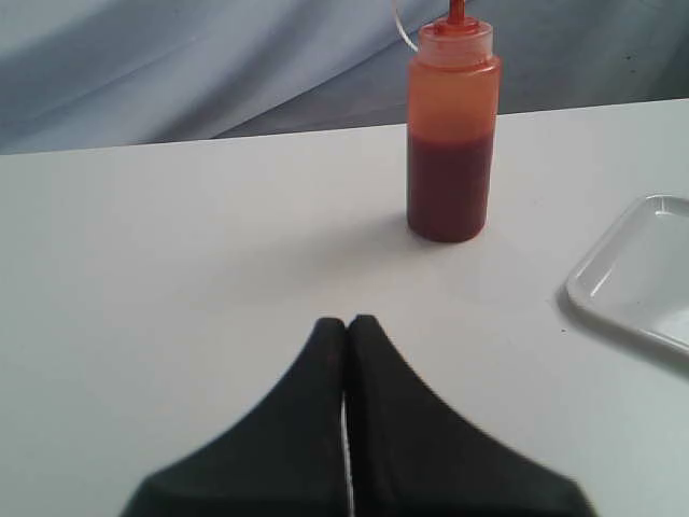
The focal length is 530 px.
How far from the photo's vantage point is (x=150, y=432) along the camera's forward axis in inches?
12.48

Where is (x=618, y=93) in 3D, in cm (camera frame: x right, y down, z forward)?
(65.0, -33.4, 126.3)

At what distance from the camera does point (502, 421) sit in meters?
0.304

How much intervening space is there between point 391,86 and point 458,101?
0.830 meters

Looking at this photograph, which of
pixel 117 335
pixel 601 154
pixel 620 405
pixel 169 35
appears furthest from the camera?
pixel 169 35

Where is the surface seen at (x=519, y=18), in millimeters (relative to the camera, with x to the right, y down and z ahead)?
(374, -458, 1133)

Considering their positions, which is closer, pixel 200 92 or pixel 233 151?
pixel 233 151

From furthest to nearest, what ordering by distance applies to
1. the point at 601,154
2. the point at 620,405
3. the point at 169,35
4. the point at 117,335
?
the point at 169,35 > the point at 601,154 > the point at 117,335 > the point at 620,405

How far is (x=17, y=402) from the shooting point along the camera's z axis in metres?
0.344

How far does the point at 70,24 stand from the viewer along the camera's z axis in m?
1.103

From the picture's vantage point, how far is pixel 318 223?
0.500 m

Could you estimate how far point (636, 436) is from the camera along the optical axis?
290mm

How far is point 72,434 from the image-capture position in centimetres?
32.0

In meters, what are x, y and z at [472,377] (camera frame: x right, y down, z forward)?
(0.080, 0.089, 0.331)

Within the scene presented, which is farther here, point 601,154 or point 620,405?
point 601,154

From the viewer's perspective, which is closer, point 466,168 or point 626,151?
point 466,168

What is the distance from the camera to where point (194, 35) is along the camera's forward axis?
1.132 meters

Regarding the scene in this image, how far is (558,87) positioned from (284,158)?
0.864m

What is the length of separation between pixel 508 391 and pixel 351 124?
98.1 cm

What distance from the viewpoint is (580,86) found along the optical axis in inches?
48.83

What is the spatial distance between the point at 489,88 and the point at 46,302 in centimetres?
38.4

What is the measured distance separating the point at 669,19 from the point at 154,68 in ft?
3.734

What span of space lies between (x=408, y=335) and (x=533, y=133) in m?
0.376
